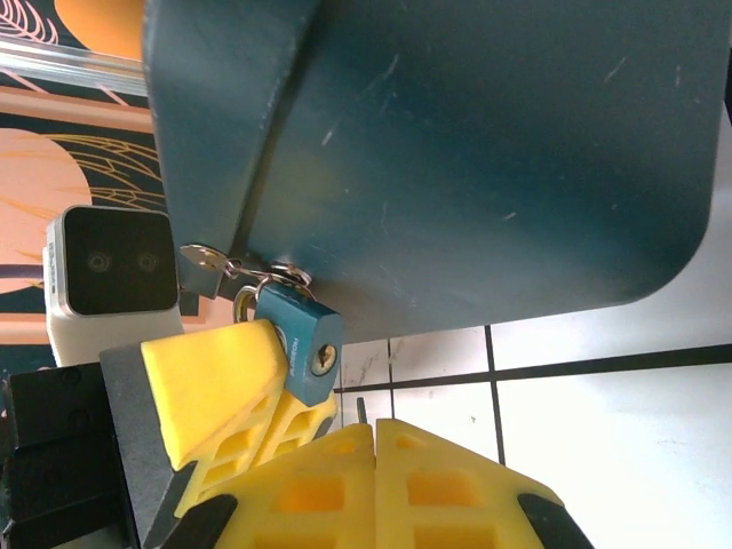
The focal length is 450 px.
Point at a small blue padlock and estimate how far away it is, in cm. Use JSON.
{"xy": [311, 328], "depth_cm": 10.5}
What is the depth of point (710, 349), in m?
0.10
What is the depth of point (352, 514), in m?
0.06
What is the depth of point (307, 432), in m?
0.14
